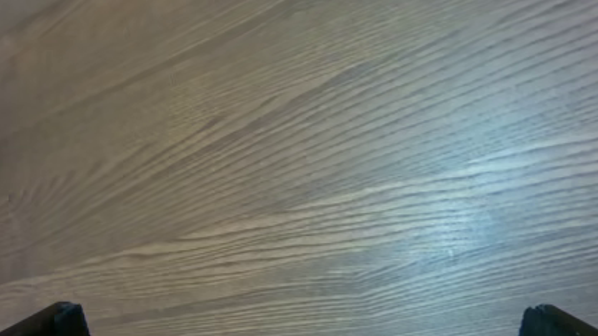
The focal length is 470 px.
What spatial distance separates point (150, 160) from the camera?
556mm

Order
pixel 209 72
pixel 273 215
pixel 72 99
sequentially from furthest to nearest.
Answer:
1. pixel 72 99
2. pixel 209 72
3. pixel 273 215

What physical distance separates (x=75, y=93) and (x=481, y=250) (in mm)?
543

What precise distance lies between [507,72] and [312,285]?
0.26 meters

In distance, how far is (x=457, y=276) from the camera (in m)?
0.40

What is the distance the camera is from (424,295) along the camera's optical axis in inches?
15.99

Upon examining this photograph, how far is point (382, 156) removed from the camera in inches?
17.14

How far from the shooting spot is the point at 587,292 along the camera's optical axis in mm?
354

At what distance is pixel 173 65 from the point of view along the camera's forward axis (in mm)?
559

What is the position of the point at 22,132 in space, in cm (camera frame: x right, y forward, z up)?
(-39.9, 66.7, 5.2)

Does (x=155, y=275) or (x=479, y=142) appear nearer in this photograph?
(x=479, y=142)

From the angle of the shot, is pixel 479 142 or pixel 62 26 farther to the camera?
pixel 62 26

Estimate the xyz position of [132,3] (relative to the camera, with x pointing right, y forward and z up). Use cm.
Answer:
(-21.8, 60.1, 21.5)

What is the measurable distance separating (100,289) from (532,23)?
0.55m

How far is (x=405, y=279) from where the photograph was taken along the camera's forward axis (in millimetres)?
414

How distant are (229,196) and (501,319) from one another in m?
0.29

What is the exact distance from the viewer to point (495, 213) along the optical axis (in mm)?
388

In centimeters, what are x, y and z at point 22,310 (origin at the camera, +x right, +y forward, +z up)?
(-37.1, 62.3, -19.2)

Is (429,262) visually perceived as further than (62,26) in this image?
No

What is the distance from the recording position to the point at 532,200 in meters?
0.38

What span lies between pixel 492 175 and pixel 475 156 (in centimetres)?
2.1

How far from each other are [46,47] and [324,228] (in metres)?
0.50

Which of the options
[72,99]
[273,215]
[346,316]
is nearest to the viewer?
[346,316]
